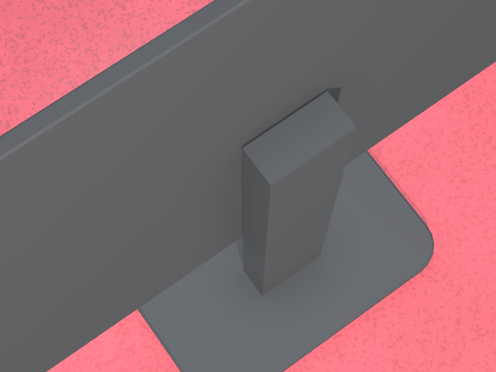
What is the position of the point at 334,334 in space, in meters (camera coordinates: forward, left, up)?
(0.776, -0.065, -0.112)

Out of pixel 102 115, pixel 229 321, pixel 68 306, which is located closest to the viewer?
pixel 102 115

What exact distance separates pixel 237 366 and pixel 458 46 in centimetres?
29.0

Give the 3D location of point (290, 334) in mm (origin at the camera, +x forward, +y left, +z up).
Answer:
(769, -32, -111)

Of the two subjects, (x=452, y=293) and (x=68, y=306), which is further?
(x=452, y=293)

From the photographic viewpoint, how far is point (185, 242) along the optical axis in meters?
0.62

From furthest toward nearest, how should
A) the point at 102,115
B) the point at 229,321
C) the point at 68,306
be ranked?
the point at 229,321
the point at 68,306
the point at 102,115

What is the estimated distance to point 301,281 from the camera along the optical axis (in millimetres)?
782

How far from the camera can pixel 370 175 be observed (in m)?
0.81

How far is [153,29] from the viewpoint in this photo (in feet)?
2.82

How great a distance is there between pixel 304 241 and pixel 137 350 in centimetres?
16.7

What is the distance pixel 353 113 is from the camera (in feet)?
2.01

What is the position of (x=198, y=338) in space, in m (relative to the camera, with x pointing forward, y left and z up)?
(0.768, 0.037, -0.114)

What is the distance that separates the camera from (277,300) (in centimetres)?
77.7

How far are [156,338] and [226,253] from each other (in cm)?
8.4

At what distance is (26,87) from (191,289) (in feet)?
0.72

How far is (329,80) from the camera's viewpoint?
1.743ft

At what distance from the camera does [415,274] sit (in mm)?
785

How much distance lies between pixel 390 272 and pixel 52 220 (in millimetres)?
391

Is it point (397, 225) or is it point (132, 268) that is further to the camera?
point (397, 225)

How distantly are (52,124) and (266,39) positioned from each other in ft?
0.35

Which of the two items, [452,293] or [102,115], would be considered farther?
[452,293]

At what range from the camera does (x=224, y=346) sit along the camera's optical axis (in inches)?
30.16
